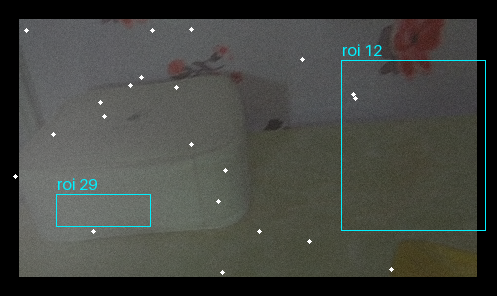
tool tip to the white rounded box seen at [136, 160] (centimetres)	30.3
